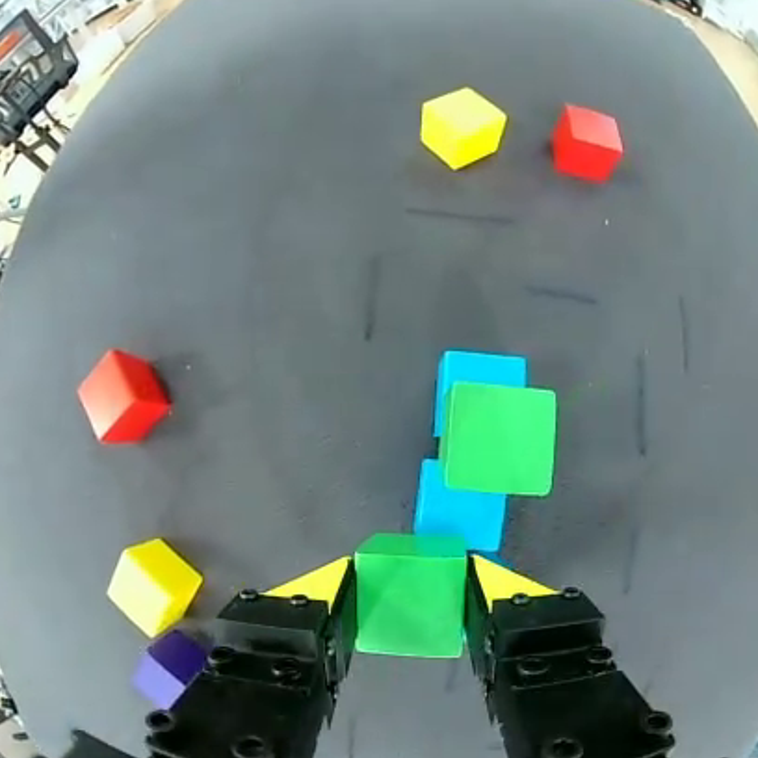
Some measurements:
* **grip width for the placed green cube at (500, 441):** 3.1 cm
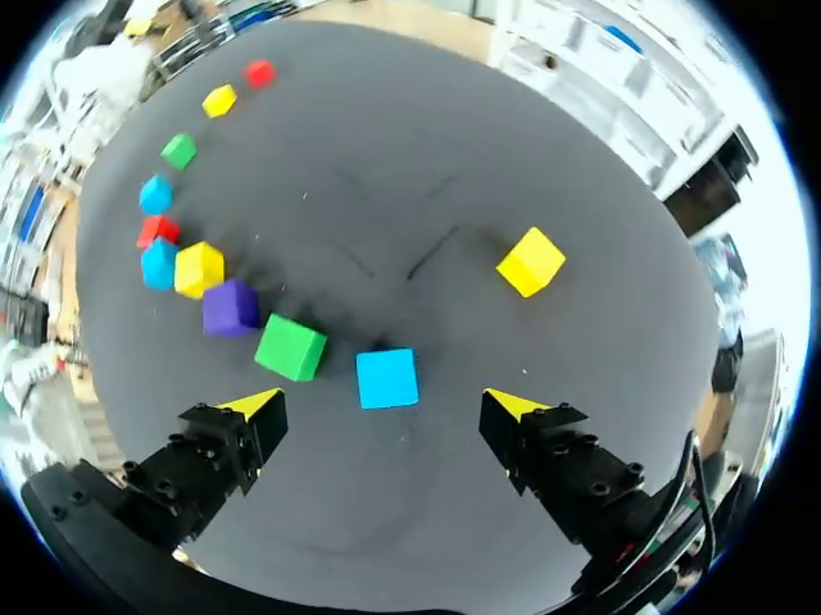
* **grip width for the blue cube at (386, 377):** 3.0 cm
